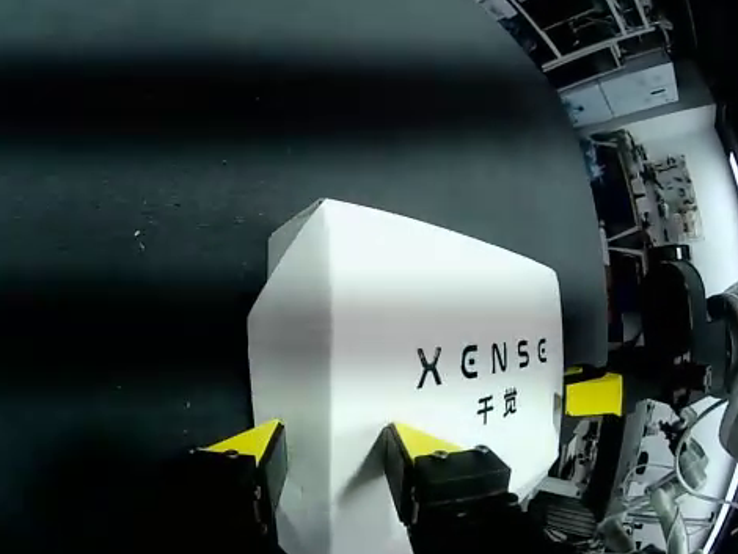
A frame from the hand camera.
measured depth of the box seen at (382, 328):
105 mm.
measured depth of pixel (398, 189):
181 mm.
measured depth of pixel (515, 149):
311 mm.
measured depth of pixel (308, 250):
101 mm.
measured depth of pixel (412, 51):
224 mm.
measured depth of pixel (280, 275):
107 mm.
